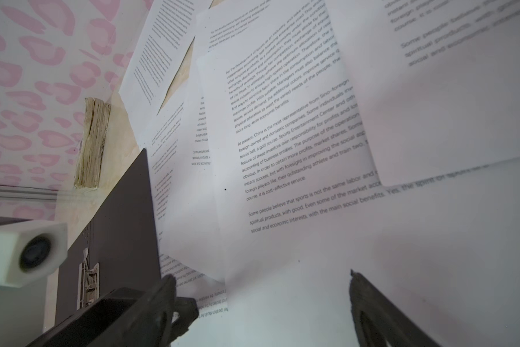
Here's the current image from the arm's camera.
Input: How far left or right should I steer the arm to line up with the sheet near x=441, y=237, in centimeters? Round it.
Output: 9 cm right
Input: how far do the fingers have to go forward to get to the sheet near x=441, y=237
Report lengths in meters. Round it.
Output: 0.01 m
